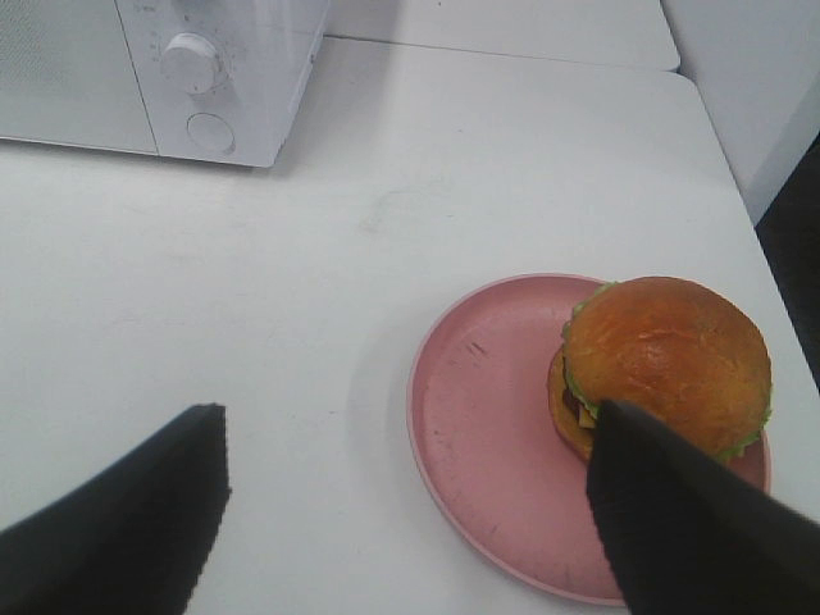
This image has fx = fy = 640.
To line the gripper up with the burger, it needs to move 13.3cm right.
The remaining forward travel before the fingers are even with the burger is 18.4cm.
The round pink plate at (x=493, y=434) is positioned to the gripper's right.
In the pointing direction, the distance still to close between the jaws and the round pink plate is 22.9cm.
